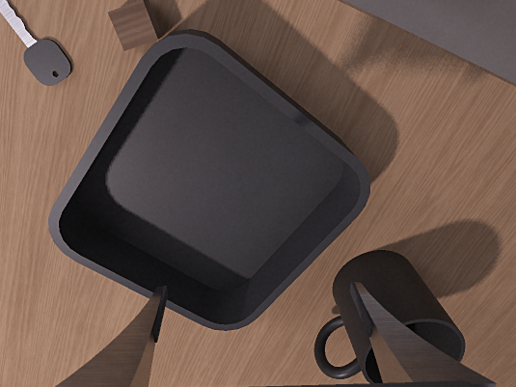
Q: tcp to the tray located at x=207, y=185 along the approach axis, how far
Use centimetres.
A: Estimated 15.0 centimetres.
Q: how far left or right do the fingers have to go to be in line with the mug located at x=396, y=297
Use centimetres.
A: Estimate: 11.3 centimetres right.
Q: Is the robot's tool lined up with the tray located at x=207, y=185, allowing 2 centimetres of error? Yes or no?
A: No.
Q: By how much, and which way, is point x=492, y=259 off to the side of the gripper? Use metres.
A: About 0.233 metres right.
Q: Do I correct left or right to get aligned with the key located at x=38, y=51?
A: The answer is left.
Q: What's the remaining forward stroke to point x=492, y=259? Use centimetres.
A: Point x=492, y=259: 16.0 centimetres.
